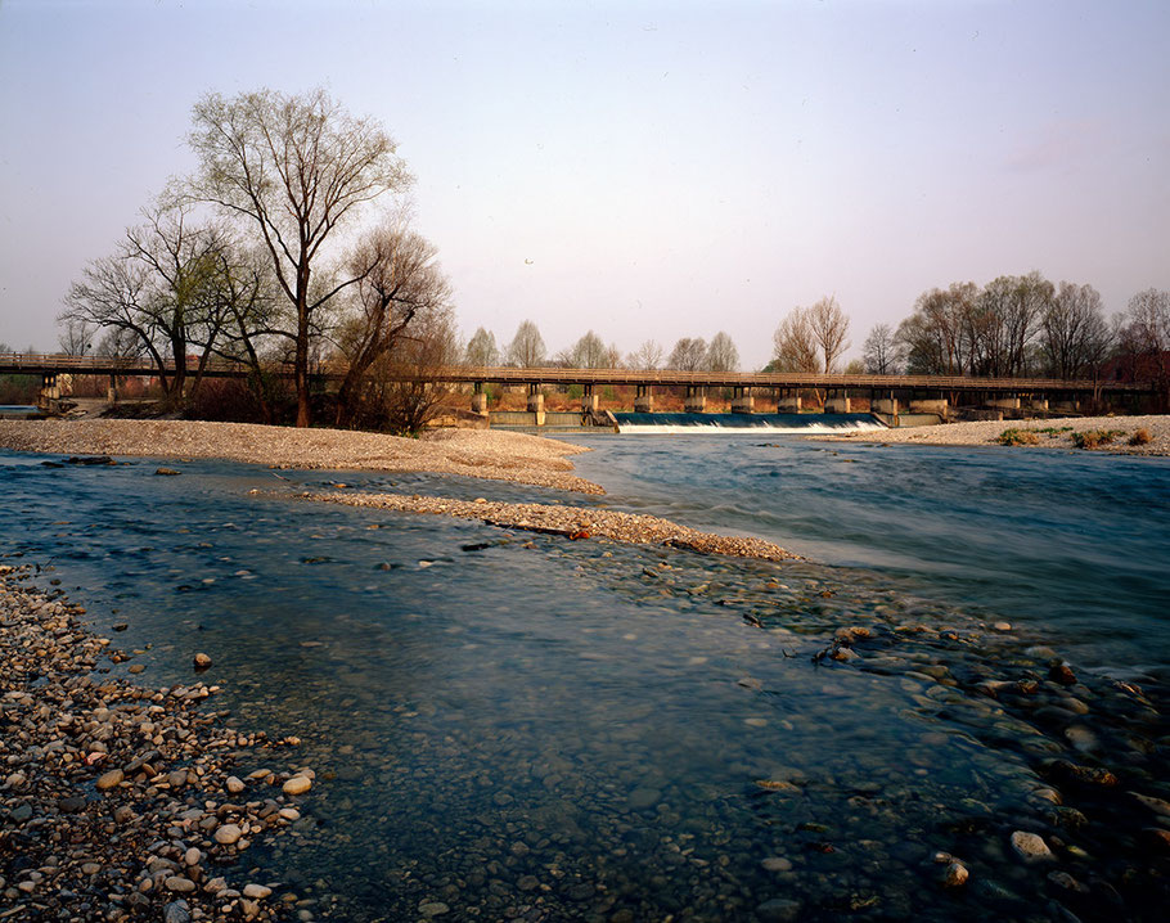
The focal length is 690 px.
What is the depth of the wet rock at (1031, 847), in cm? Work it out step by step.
Edge pixels: (1011, 844), (1051, 851)
Physical span ~ 17.7 cm
Span in the image = sqrt((1051 - 1011)**2 + (851 - 844)**2) = 41 px
Distance = focal length * physical span / span in the image = 690 * 17.7 / 41 = 297.9 cm
